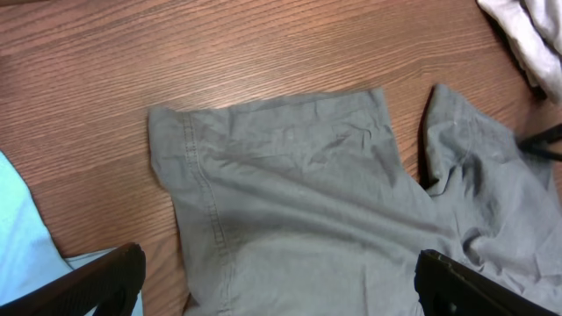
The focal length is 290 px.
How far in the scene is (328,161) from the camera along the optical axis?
1.114 feet

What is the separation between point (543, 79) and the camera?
1.414 ft

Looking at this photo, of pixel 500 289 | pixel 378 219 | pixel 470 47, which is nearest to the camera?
pixel 500 289

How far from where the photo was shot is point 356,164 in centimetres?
34.9

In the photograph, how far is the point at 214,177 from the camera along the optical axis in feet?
0.996

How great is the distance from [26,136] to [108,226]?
0.110 m

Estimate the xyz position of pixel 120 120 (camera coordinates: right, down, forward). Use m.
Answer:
(-0.161, -0.038, 0.282)

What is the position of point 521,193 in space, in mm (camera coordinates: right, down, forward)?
(344, 50, 406)

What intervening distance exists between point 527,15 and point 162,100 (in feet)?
1.710

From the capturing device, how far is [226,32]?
32.0cm

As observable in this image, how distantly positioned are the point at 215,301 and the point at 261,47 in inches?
11.14

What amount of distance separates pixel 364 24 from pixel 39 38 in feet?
1.182

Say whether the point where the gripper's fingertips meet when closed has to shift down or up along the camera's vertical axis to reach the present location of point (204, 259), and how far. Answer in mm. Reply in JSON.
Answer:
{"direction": "down", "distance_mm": 71}

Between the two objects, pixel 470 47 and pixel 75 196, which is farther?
pixel 470 47

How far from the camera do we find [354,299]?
34.0 cm

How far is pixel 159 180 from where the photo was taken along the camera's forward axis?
0.946 ft

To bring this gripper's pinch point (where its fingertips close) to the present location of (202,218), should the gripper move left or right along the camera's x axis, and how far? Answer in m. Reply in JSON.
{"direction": "left", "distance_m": 0.082}

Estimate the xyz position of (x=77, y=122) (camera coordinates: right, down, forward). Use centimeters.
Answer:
(-19.6, -3.5, 27.1)

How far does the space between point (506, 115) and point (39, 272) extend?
2.009ft

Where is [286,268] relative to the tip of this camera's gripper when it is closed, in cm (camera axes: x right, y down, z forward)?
(0.6, 8.9, 22.4)

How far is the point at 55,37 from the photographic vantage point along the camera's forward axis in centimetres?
27.1

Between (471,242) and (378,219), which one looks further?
(471,242)

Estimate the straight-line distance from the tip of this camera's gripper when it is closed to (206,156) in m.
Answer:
0.225

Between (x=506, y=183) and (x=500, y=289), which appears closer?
(x=500, y=289)

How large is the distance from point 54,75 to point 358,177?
0.337 m

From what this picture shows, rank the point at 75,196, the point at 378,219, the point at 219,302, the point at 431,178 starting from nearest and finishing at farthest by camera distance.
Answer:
1. the point at 75,196
2. the point at 219,302
3. the point at 378,219
4. the point at 431,178

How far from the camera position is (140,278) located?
9.5 cm
